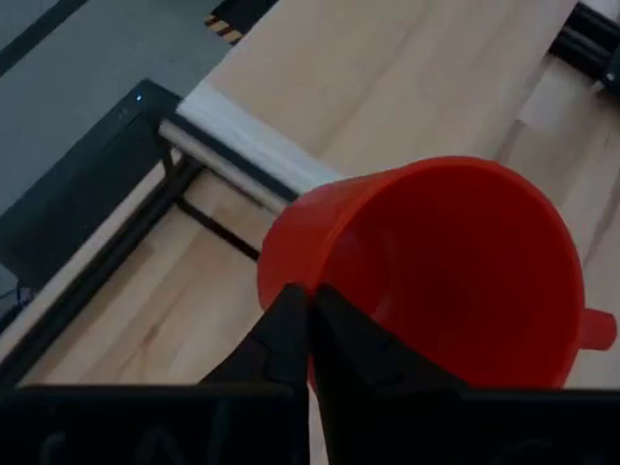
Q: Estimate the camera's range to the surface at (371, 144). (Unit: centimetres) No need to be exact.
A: approximately 30 cm
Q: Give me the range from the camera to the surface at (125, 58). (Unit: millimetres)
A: approximately 1383 mm
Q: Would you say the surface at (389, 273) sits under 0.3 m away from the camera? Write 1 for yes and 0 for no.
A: 1
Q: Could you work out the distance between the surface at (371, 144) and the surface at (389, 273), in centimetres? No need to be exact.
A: approximately 14 cm
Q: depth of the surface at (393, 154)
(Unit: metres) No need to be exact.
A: approximately 0.30 m
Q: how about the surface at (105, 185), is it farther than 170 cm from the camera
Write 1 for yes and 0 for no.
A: 0
